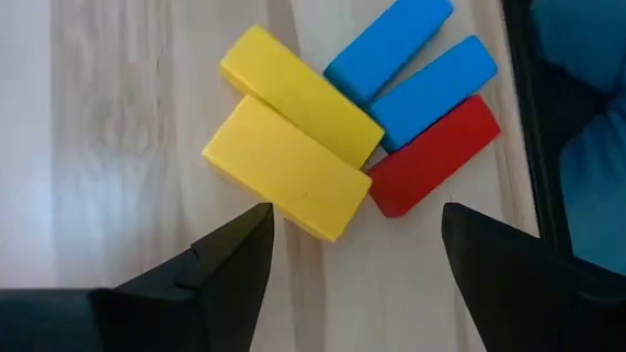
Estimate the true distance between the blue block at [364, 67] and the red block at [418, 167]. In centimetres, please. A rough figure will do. ~5 cm
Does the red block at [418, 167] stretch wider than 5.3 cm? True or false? false
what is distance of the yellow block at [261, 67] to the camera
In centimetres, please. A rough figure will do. ~15 cm
